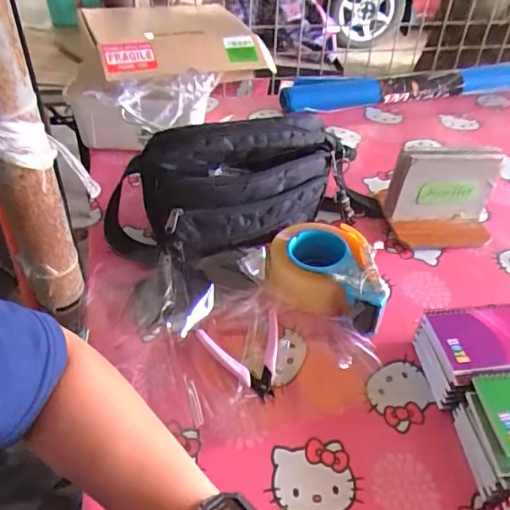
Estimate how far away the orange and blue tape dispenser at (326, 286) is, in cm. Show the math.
Edges: (265, 279), (381, 279)
Actual span across the line of sight ≈ 15.0 cm
Apparent span = 381 − 265 = 116 px
Focal length ≈ 500 px
Distance from the camera = focal length × actual span ÷ apparent span = 500 × 15.0 ÷ 116 = 64.7 cm
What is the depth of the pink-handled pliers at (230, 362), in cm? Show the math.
Edges: (272, 307), (272, 397)
Actual span across the line of sight ≈ 10.4 cm
Apparent span = 397 − 307 = 90 px
Distance from the camera = focal length × actual span ÷ apparent span = 500 × 10.4 ÷ 90 = 57.8 cm
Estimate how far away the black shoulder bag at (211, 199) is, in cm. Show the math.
Edges: (106, 207), (341, 172)
Actual span across the line of sight ≈ 32.1 cm
Apparent span = √((341 − 106)² + (207 − 172)²) = 238 px
Distance from the camera = focal length × actual span ÷ apparent span = 500 × 32.1 ÷ 238 = 67.4 cm
